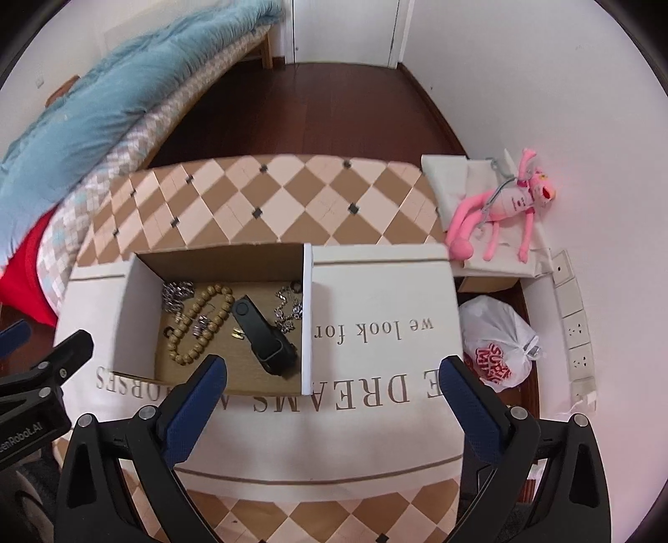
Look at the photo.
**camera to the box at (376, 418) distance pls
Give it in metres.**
Estimated at 0.219 m.

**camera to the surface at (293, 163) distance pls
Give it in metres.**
Estimated at 0.344 m.

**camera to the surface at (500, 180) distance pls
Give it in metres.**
Estimated at 0.637 m.

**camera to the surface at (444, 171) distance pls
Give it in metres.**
Estimated at 0.695 m.

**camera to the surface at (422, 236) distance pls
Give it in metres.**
Estimated at 0.303 m.

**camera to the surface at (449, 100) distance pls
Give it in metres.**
Estimated at 0.988 m.

